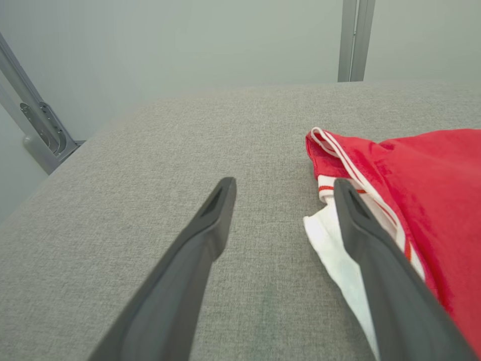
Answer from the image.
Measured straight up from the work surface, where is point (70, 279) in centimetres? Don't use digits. zero centimetres
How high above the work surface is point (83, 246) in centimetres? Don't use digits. zero centimetres
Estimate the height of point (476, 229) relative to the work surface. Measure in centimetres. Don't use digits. three centimetres
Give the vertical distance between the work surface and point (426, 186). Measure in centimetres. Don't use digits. four centimetres
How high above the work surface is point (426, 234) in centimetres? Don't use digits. three centimetres
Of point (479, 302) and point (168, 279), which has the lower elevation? point (479, 302)
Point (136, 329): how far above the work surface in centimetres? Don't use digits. ten centimetres
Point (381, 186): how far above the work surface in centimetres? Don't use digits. three centimetres
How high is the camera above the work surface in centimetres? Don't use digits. sixteen centimetres
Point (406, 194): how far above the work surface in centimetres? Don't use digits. three centimetres
